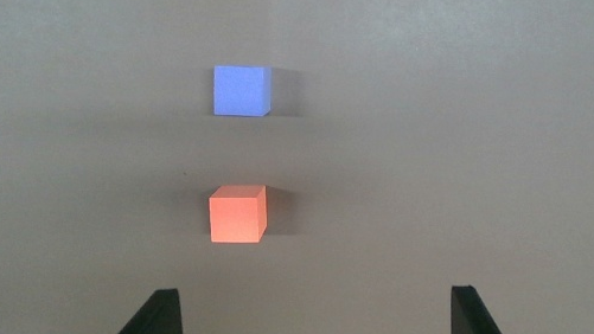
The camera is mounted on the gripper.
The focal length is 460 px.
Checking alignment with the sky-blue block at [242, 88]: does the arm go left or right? Left, as far as I can tell.
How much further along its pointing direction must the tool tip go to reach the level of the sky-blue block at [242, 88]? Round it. About 40 cm, forward only.
